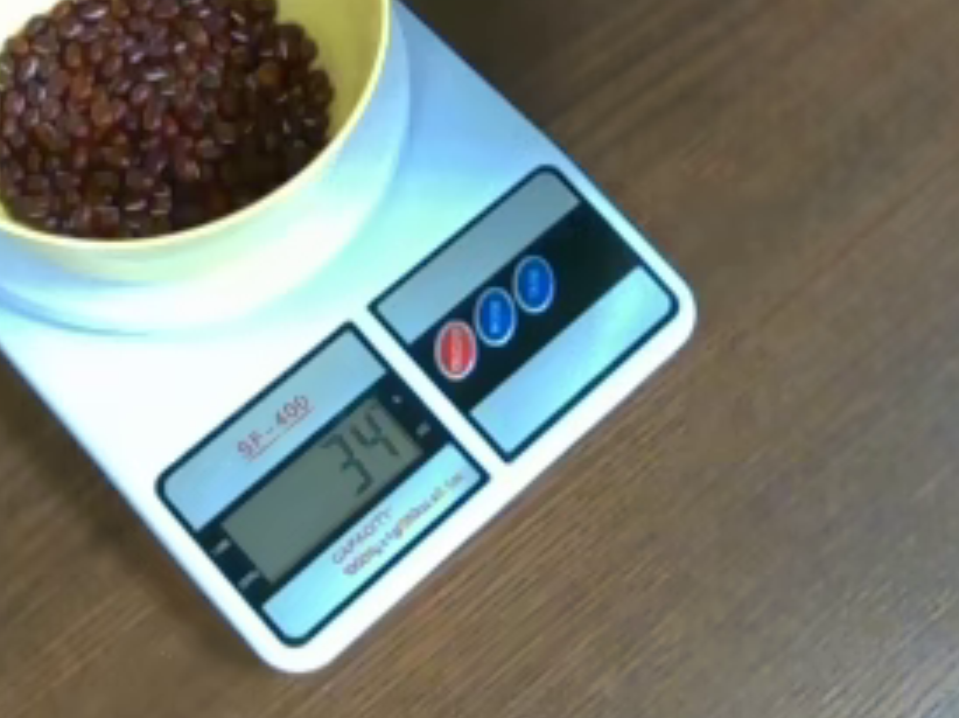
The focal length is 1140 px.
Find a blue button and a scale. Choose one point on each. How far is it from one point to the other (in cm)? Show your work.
Blue button: at (533, 274), depth ≈ 30.9 cm
Scale: at (348, 390), depth ≈ 29.7 cm
Offset across the image ≈ 6.0 cm
Depth offset = 30.9 - 29.7 = 1.2 cm
Distance = √(offset across the image² + depth offset²) = √(6.0² + 1.2²) = 6.1 cm
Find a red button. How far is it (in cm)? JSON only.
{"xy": [456, 337], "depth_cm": 30.3}
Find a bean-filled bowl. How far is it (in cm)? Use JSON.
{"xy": [127, 1], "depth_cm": 30.2}
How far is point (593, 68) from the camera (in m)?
0.354
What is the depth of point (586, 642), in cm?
29.7
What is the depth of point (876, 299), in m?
0.329
